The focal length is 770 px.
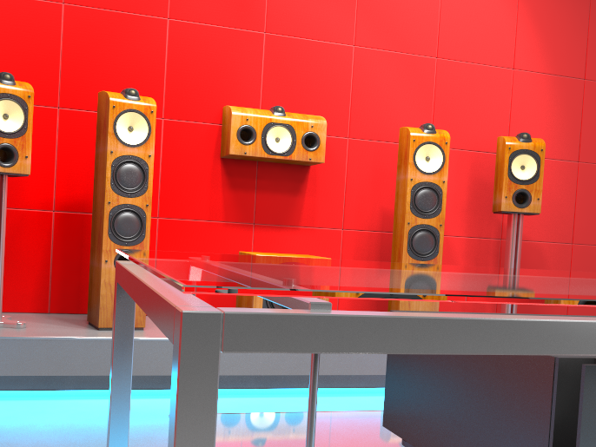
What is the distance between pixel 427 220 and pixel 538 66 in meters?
1.44

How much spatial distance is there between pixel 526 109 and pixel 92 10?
97.8 inches

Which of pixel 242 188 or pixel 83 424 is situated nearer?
pixel 83 424

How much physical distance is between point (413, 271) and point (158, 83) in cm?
329

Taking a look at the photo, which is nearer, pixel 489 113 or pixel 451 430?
pixel 451 430

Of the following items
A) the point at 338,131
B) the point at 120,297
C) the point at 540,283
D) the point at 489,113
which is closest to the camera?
the point at 540,283

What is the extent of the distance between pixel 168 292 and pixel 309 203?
3.61 meters

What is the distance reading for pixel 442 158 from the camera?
380 cm

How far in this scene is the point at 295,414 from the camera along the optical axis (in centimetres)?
102

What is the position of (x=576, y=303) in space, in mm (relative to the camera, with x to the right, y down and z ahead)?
(195, 56, 532)

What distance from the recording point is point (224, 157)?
3995 mm

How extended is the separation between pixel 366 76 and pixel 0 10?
1859mm

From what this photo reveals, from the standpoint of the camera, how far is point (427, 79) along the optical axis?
14.3 feet

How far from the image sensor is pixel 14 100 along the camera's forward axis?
10.6 ft

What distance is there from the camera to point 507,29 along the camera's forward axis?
4513 millimetres

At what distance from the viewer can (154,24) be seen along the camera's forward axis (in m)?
3.92

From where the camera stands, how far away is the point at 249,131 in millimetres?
3853

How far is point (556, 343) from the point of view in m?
0.53

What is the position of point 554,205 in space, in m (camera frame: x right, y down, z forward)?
(1.55, -0.11, 4.62)

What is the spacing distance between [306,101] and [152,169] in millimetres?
1101

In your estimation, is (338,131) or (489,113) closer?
(338,131)

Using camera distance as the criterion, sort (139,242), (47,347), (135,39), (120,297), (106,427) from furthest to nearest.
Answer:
(135,39) → (139,242) → (47,347) → (106,427) → (120,297)

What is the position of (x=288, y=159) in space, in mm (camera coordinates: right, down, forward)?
(-45, -321, 3891)
